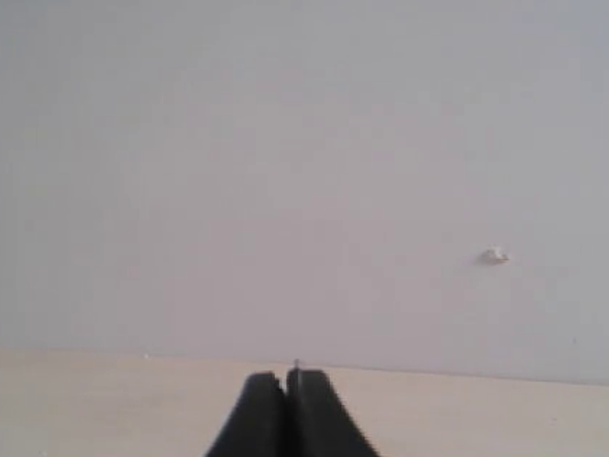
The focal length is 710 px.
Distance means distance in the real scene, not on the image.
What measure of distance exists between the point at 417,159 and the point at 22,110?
0.366 meters

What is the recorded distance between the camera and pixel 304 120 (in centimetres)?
63.9

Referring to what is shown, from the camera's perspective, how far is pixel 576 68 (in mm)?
610

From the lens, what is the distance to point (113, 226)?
0.688 meters

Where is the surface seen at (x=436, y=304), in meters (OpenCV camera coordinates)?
(0.127, 0.073, 0.694)

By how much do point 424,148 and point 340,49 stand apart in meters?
0.115

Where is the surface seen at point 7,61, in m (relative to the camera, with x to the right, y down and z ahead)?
(-0.268, -0.151, 0.638)

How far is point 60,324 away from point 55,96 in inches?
9.36

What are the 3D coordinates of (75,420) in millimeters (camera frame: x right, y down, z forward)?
(-198, 166, 612)

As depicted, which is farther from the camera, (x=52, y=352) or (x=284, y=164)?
(x=52, y=352)

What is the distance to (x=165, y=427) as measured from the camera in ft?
1.981

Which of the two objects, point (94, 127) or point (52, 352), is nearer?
point (94, 127)

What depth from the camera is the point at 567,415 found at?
65.1 cm

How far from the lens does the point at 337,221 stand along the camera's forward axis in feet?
2.201

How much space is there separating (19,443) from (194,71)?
13.63 inches

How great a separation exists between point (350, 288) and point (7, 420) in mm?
331

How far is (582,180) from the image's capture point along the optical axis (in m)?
0.643

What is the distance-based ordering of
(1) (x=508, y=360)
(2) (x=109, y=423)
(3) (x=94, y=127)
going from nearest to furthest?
(2) (x=109, y=423)
(3) (x=94, y=127)
(1) (x=508, y=360)

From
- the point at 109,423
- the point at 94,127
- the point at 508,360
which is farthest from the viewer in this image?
the point at 508,360

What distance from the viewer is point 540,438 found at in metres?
0.610

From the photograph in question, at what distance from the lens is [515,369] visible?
71.2 centimetres

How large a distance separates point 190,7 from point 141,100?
0.309 ft

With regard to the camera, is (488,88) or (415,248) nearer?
(488,88)
